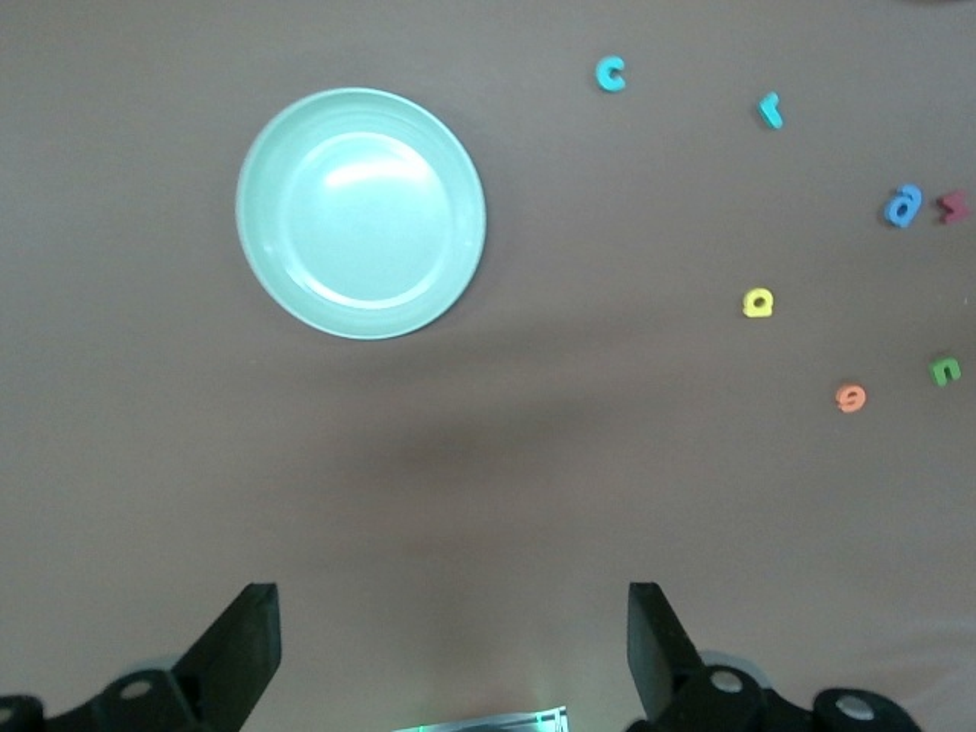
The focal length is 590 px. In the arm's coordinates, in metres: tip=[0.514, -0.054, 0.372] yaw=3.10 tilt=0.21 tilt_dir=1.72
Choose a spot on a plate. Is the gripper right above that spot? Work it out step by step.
Plate: pixel (360, 197)
Spot straight below the gripper: (462, 318)
Offset right in the image ~ -0.080 m
Offset up in the image ~ 0.106 m
Image right, in the arm's axes = (cos(yaw), sin(yaw)) = (cos(3.10), sin(3.10)) = (-0.999, 0.042)
Image up, in the arm's axes = (-sin(yaw), cos(yaw)) = (-0.042, -0.999)
Move = offset right * image right + offset up * image up = -0.080 * (-0.999, 0.042) + 0.106 * (-0.042, -0.999) = (0.075, -0.109) m
Goal = tip + move = (0.514, -0.054) + (0.075, -0.109) = (0.589, -0.163) m
Distance to move = sqrt(0.075**2 + (-0.109)**2) = 0.132 m
Lined up (within 0.02 m)? 0.132 >= 0.02, so no
